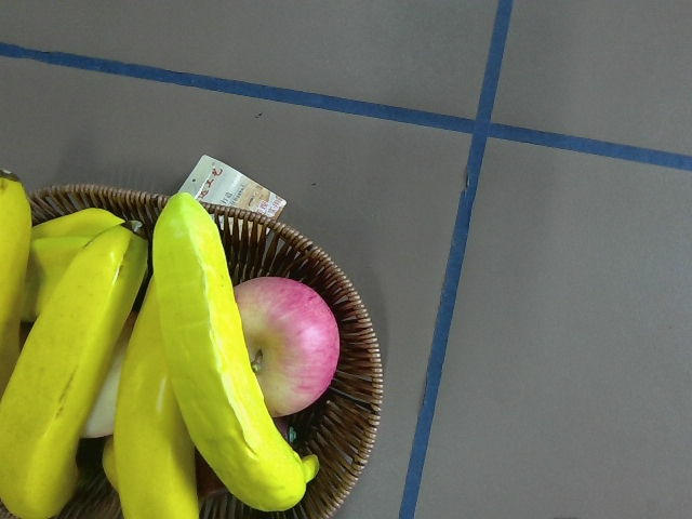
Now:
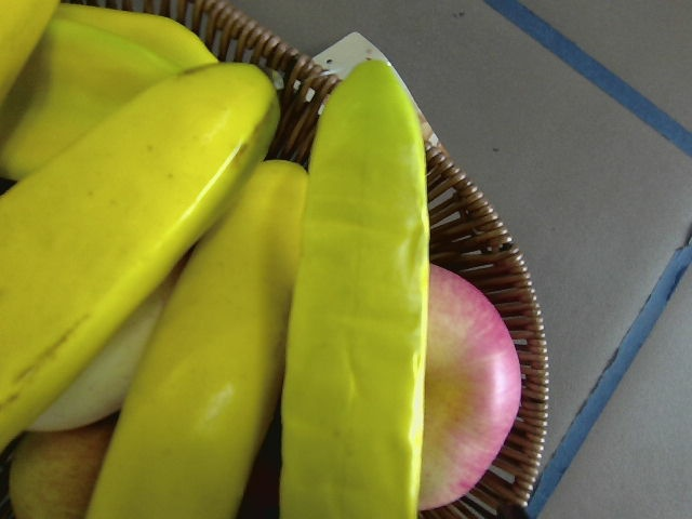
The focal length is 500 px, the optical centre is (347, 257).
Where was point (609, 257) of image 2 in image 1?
[415, 218]
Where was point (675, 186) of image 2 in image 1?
[442, 153]
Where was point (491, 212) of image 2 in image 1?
[294, 232]
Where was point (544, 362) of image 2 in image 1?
[359, 304]
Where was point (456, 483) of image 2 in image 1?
[296, 387]
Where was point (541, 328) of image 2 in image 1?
[349, 285]
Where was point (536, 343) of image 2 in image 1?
[350, 295]
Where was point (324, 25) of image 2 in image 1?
[185, 159]
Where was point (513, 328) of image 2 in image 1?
[337, 291]
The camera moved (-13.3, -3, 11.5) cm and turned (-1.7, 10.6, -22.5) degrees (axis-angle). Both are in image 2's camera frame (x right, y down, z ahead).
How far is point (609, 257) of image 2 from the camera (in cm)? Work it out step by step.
In image 1: (415, 218)
Lens distortion: small
Without the rotation = (415, 218) rotated by (1.7, -10.6, 22.5) degrees = (337, 215)
Parallax in x = 337 - 609 = -272 px
Pixels from centre = 337 - 347 = -10 px
Depth = (focal length × move right - pixels from centre × move ahead) / parallax = (500 × (-13.3) - (-10) × 11.5) / (-272) = (-6650 - (-115)) / (-272) = -6535 / (-272) = 24.0 cm
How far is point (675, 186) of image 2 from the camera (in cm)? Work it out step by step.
In image 1: (442, 153)
Lens distortion: small
Without the rotation = (442, 153) rotated by (1.7, -10.6, 22.5) degrees = (386, 166)
Parallax in x = 386 - 675 = -289 px
Pixels from centre = 386 - 347 = 39 px
Depth = (focal length × move right - pixels from centre × move ahead) / parallax = (500 × (-13.3) - 39 × 11.5) / (-289) = (-6650 - 448.5) / (-289) = -7098.5 / (-289) = 24.6 cm
